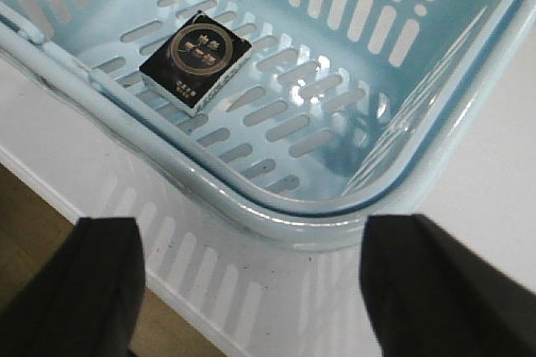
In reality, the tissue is 0.076 m wide.
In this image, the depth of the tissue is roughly 0.411 m.
